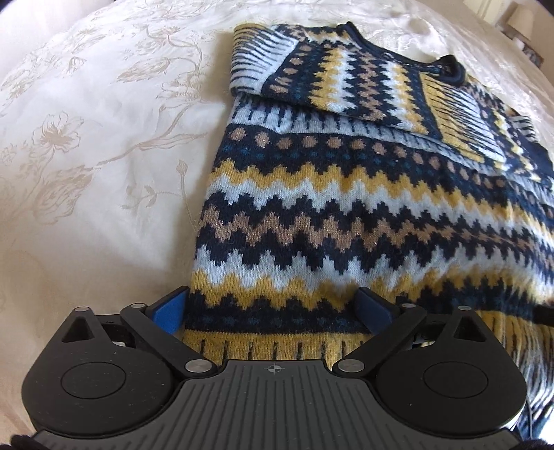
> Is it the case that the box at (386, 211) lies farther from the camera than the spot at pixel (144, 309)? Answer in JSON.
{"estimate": null}
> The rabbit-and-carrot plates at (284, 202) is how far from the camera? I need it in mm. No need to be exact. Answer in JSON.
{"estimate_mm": null}
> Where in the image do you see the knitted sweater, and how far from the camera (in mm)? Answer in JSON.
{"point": [346, 215], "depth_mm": 144}
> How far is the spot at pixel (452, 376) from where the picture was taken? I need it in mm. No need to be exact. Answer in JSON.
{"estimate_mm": 47}
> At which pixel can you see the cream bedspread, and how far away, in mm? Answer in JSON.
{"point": [86, 155], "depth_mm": 160}
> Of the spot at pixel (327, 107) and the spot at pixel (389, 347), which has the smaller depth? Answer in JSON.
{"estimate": "spot at pixel (389, 347)"}
